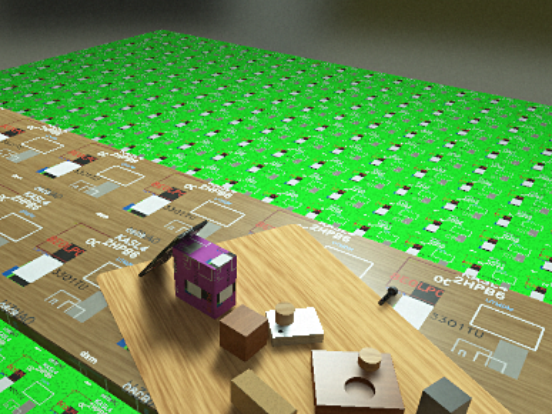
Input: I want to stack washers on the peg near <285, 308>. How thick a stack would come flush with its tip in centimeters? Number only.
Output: 2.1
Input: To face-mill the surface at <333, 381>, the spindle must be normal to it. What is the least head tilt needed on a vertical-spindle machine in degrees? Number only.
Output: 0
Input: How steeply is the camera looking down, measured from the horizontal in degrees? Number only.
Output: 29
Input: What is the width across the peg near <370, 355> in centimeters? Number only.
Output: 2.9
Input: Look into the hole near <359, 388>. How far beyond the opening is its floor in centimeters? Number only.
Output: 0.9
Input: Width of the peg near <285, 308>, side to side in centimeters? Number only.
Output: 2.9
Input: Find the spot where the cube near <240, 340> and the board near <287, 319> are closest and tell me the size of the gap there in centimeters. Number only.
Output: 0.7
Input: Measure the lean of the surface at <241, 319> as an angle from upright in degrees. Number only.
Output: 90
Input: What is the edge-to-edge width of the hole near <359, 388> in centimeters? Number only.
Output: 3.9
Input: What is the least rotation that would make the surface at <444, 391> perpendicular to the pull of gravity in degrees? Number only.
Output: 0
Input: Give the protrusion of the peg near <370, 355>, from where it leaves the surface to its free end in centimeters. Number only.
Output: 1.5
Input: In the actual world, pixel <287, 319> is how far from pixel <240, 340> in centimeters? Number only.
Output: 8.3
